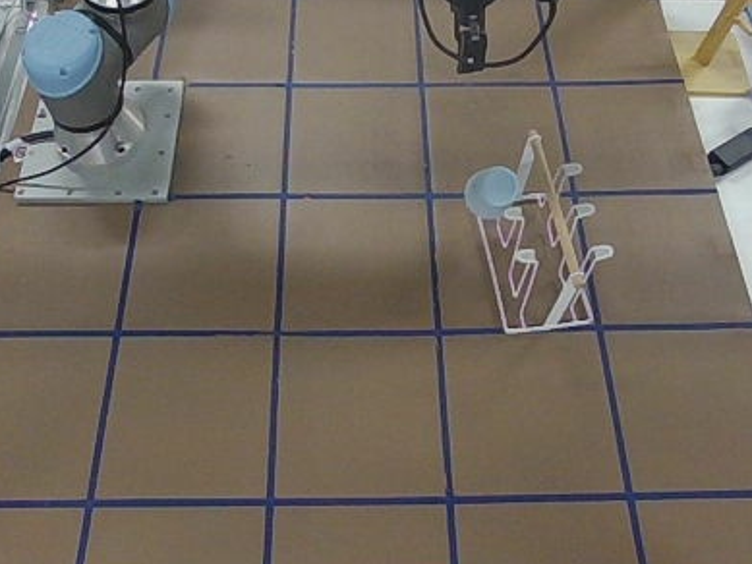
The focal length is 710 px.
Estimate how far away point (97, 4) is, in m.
1.063
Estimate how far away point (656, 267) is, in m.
1.110
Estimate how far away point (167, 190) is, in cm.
117.7
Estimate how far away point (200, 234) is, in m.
1.147
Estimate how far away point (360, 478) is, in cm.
95.9
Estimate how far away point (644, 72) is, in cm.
130.3
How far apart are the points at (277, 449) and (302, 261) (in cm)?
28.8
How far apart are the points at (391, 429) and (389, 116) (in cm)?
55.0
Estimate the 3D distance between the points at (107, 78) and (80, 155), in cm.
16.1
